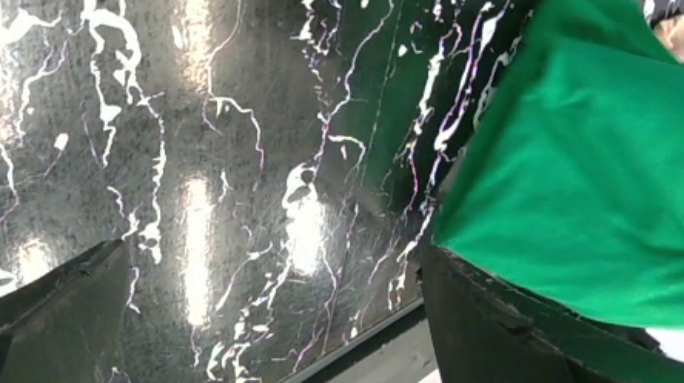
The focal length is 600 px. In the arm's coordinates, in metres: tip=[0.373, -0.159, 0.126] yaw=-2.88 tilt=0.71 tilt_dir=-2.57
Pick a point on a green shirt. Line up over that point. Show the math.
Green shirt: at (606, 185)
Where the gripper would land: (84, 75)
Error right in the picture ≈ 0.273 m
Error up in the picture ≈ -0.125 m
Picture right, in the arm's axes = (cos(yaw), sin(yaw)) = (cos(-2.88), sin(-2.88)) = (-0.966, -0.259)
Picture up, in the arm's axes = (-sin(yaw), cos(yaw)) = (0.259, -0.966)
Move = error right · picture right + error up · picture up = 0.273 · (-0.966, -0.259) + (-0.125) · (0.259, -0.966) = (-0.296, 0.050) m
Target = tip + move = (0.373, -0.159) + (-0.296, 0.050) = (0.077, -0.109) m
Distance to move = √((-0.296)² + 0.050²) = 0.300 m
Already lined up (within 0.02 m)? 0.300 ≥ 0.02, so no
